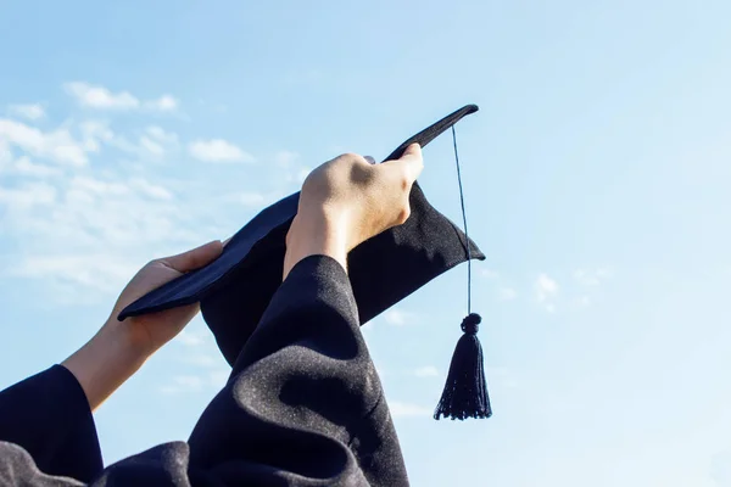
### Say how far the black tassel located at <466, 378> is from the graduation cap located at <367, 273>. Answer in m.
I get 0.168 m.

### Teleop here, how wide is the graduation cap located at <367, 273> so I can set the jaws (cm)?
26.4 cm

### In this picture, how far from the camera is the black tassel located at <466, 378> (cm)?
Maybe 141.1 cm.

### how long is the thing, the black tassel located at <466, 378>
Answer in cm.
It comes to about 8.7 cm.

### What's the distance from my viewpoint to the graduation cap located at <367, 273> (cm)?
129.1 cm from the camera.

